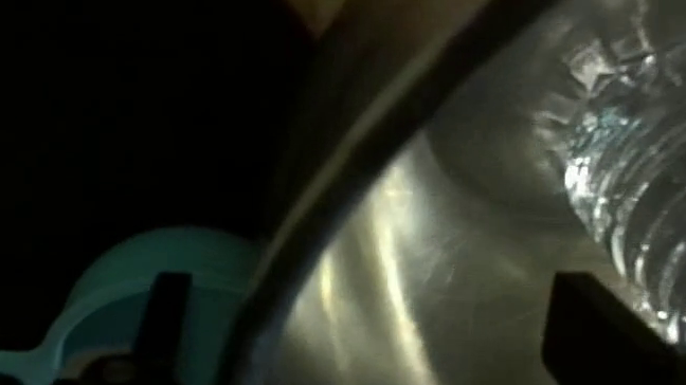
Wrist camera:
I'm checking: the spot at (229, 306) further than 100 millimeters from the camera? yep
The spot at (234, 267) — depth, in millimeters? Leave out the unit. 187
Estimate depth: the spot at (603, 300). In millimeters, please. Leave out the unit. 152
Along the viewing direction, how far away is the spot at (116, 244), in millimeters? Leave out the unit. 197
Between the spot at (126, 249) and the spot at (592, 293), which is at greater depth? spot at (126, 249)
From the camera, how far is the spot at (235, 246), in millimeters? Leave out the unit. 194
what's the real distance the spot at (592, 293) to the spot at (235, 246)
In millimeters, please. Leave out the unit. 83
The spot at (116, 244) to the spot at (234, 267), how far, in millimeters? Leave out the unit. 34
